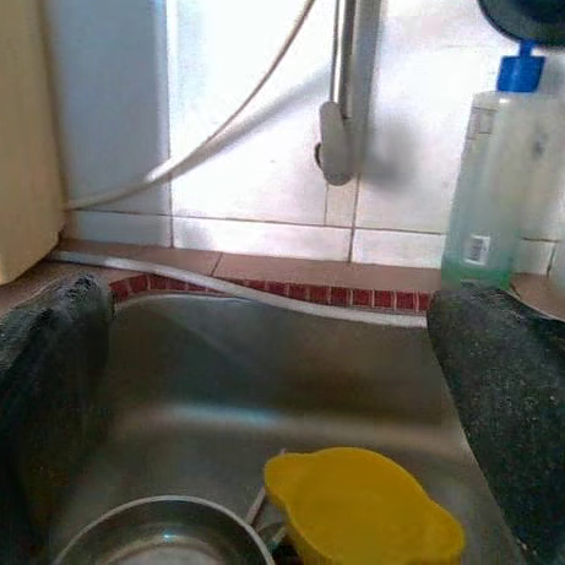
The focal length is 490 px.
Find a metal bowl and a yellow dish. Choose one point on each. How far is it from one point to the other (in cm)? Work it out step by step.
Metal bowl: at (157, 543), depth ≈ 36.0 cm
Yellow dish: at (360, 511), depth ≈ 35.0 cm
Offset in the image plane ≈ 14.9 cm
Depth offset = 36.0 - 35.0 = 1.0 cm
Straight-line distance = √(offset in the image plane² + depth offset²) = √(14.9² + 1.0²) = 14.9 cm
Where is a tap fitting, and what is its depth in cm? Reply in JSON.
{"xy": [335, 130], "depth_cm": 39.0}
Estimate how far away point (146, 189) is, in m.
0.512
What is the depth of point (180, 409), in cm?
48.1
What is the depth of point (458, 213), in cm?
42.6
